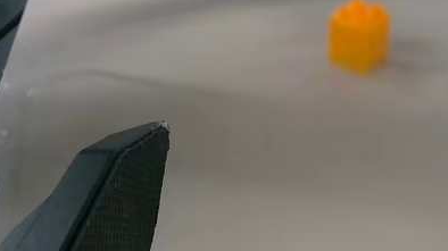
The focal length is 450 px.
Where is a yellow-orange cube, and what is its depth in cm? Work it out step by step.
Location: (358, 24)
Endpoints: (330, 33), (388, 36)
Span in pixels = sqrt((388 - 330)^2 + (36 - 33)^2) = 58 px
Physical span ≈ 4.1 cm
Distance = focal length * physical span / span in pixels = 450 * 4.1 / 58 = 31.8 cm
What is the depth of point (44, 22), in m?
0.40
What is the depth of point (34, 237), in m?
0.06
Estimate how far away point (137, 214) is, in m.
0.08
